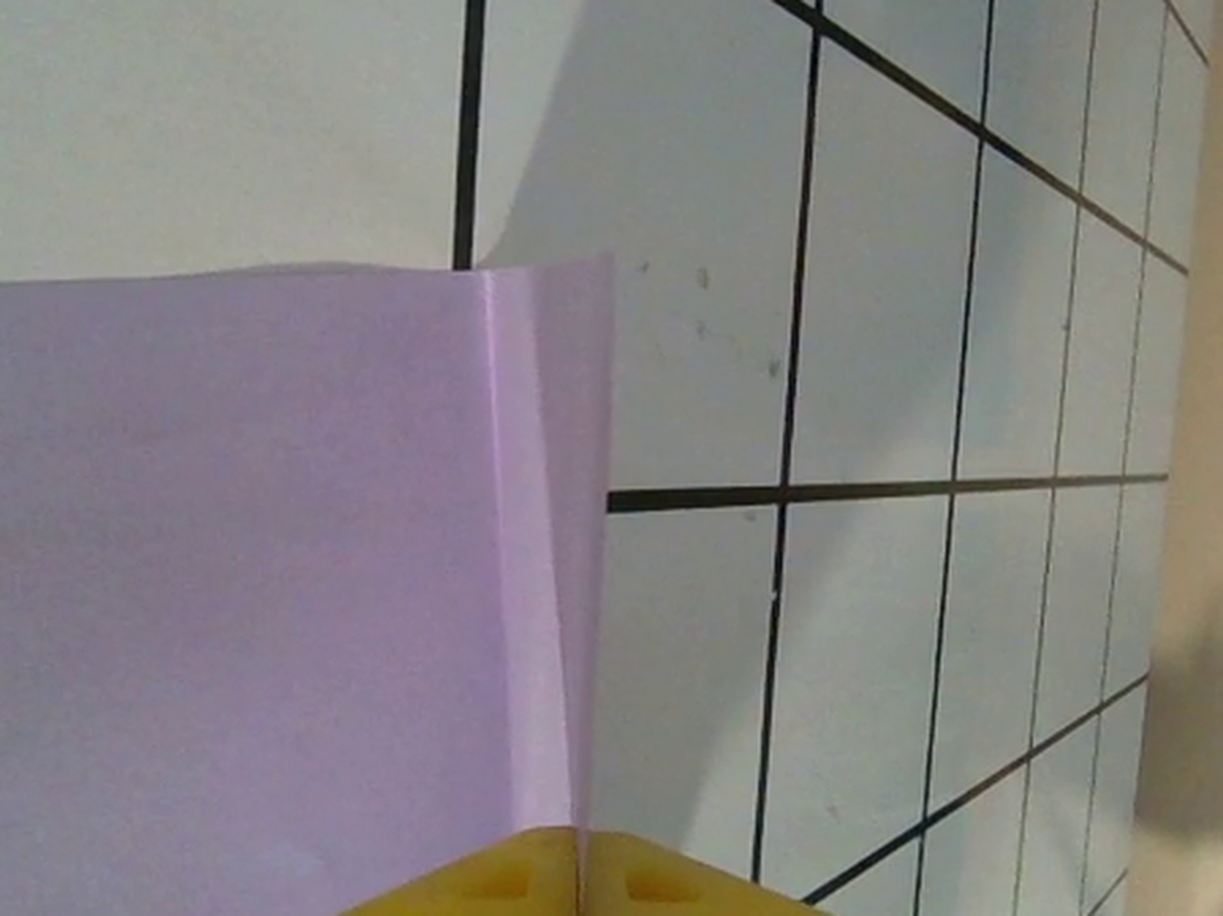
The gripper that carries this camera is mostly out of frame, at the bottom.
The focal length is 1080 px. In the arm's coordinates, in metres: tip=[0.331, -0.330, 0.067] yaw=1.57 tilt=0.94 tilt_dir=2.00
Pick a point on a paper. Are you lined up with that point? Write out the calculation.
Paper: pixel (153, 610)
Going straight down, the gripper lands at: (198, 744)
Gap right in the picture ≈ -0.005 m
Gap up in the picture ≈ 0.017 m
Picture right, in the arm's axes = (cos(yaw), sin(yaw)) = (cos(1.57), sin(1.57)) = (0.001, 1.000)
Picture up, in the arm's axes = (-sin(yaw), cos(yaw)) = (-1.000, 0.001)
Move = gap right × picture right + gap up × picture up = -0.005 × (0.001, 1.000) + 0.017 × (-1.000, 0.001) = (-0.017, -0.005) m
Target = tip + move = (0.331, -0.330) + (-0.017, -0.005) = (0.314, -0.335) m
Distance to move = √((-0.017)² + (-0.005)²) = 0.018 m
Lined up (within 0.02 m)? 0.018 < 0.02, so yes
